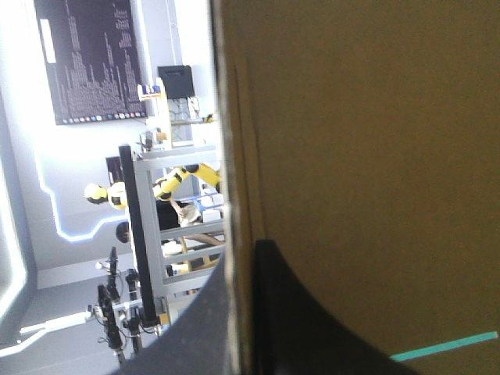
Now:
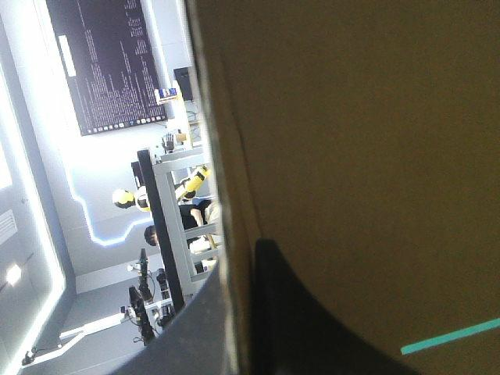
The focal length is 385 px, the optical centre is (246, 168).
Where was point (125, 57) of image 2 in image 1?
[108, 48]
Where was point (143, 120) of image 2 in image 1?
[121, 115]
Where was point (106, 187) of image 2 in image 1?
[77, 181]
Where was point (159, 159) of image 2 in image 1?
[140, 156]
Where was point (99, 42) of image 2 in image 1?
[83, 32]
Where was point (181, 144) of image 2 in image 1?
[160, 143]
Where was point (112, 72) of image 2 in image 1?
[94, 62]
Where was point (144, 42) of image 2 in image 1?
[129, 36]
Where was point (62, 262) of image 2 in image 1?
[25, 254]
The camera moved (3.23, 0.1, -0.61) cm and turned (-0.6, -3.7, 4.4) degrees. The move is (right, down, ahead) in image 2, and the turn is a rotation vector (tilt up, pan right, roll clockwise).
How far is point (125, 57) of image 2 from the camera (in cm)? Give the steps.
Match in image 1: (108, 48)
Lens distortion: small
Corrected for the turn = (108, 48) rotated by (0.6, 3.7, -4.4) degrees = (126, 56)
Disparity in x = 126 - 125 = 1 px, too small to triangulate
Depth: about 476.2 cm
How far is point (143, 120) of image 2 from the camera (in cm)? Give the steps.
Match in image 1: (121, 115)
Lens distortion: small
Corrected for the turn = (121, 115) rotated by (0.6, 3.7, -4.4) degrees = (144, 121)
Disparity in x = 144 - 143 = 1 px, too small to triangulate
Depth: about 484.9 cm
